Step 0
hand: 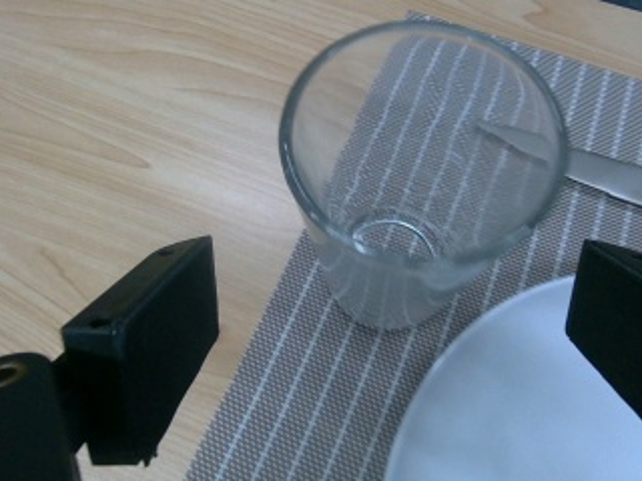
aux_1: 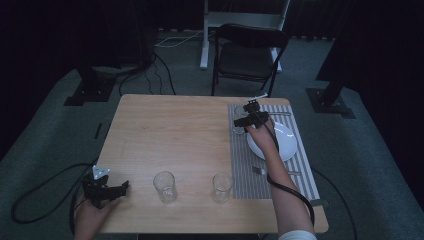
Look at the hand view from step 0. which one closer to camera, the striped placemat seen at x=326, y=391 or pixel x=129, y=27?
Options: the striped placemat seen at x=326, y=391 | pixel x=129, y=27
the striped placemat seen at x=326, y=391
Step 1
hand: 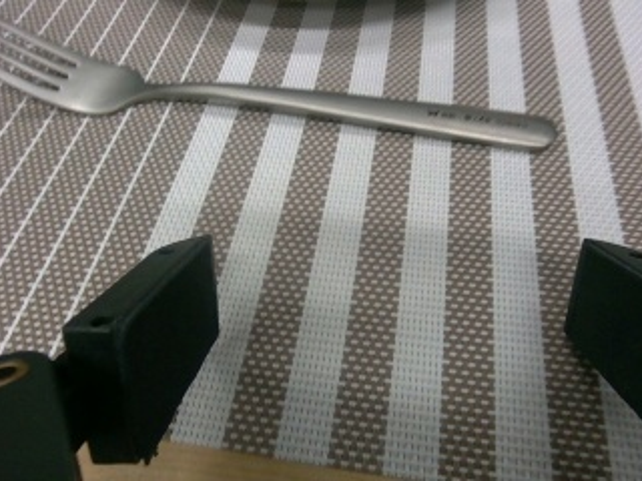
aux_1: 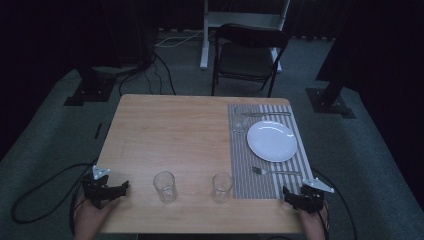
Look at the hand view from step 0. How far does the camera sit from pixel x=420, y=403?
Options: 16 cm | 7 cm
16 cm
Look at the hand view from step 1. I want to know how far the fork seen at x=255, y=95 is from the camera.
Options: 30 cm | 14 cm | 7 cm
14 cm
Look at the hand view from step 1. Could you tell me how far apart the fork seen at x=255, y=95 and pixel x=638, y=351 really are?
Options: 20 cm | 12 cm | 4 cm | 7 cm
12 cm
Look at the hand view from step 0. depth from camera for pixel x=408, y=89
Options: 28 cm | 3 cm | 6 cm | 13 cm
13 cm
